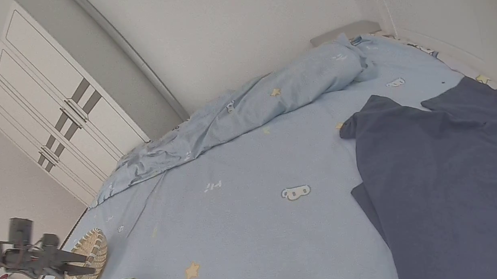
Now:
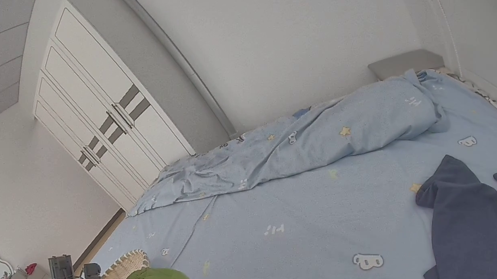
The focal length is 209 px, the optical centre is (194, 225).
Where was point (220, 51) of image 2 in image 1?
[168, 40]
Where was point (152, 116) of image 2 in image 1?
[105, 108]
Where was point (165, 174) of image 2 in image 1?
[121, 163]
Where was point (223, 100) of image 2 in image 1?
[174, 87]
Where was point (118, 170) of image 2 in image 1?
[77, 166]
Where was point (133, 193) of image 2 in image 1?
[94, 187]
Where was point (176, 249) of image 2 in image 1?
[130, 224]
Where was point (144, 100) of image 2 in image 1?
[95, 92]
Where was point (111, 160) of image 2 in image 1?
[70, 157]
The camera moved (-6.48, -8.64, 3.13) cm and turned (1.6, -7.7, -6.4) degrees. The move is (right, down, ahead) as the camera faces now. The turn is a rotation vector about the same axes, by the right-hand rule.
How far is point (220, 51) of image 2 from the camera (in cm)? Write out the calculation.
Match in image 1: (168, 40)
Lens distortion: too large to triangulate
Estimated depth: about 125.1 cm
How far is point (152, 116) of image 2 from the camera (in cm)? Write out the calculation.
Match in image 1: (105, 108)
Lens distortion: too large to triangulate
Estimated depth: about 135.2 cm
